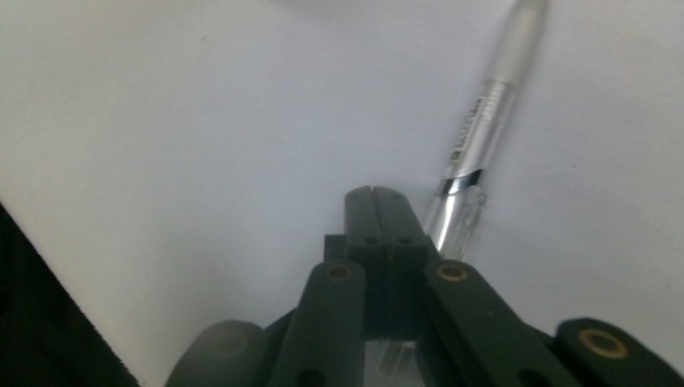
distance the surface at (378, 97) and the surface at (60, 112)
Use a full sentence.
Going straight from the surface at (378, 97) to the surface at (60, 112) covers 136 mm.
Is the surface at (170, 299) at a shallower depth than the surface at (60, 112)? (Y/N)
Y
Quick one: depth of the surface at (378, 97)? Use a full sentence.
The surface at (378, 97) appears at a camera distance of 129 mm.
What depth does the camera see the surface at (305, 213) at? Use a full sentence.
From where the picture was taken, the surface at (305, 213) is about 120 mm away.
